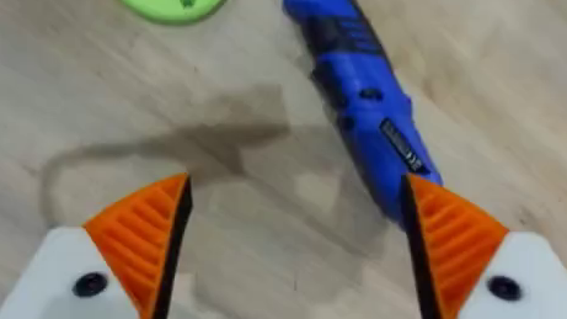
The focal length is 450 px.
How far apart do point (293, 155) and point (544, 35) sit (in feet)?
0.792

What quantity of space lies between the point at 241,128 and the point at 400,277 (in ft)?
0.576

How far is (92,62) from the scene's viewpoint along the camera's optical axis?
30.3 centimetres

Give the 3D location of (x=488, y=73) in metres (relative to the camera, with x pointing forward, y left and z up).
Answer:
(0.370, -0.170, 0.071)

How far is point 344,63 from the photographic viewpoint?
0.982 ft

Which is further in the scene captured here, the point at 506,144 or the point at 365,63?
the point at 506,144

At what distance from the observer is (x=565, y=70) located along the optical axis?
1.267ft

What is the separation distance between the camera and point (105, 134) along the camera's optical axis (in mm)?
308

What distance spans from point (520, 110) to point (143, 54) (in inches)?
12.08

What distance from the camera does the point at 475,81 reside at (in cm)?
36.8

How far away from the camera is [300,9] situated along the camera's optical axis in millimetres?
304

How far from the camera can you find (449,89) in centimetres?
36.3

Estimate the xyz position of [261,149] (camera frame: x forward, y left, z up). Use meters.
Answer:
(0.332, 0.016, 0.007)

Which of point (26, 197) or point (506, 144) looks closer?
point (26, 197)

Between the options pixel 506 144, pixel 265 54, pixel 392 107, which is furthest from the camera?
pixel 506 144

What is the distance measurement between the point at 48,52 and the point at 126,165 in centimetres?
8.9

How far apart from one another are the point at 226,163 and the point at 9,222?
14.8cm

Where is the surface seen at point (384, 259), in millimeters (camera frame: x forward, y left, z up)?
(359, -81, -80)

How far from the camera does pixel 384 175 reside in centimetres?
30.0

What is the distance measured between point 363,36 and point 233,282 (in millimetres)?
199

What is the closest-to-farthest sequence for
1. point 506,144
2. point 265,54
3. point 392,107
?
point 392,107 < point 265,54 < point 506,144

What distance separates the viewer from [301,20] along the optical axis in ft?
1.018
